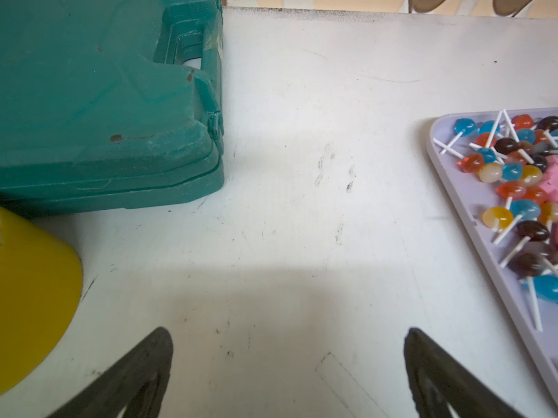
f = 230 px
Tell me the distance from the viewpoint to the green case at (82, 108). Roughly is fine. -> 131 millimeters
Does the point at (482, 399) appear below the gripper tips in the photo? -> yes
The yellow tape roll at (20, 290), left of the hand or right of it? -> left
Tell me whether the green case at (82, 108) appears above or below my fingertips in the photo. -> above
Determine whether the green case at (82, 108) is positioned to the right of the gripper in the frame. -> no
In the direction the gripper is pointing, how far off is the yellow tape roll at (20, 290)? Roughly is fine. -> 17 millimeters
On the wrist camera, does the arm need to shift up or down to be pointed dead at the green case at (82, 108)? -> up
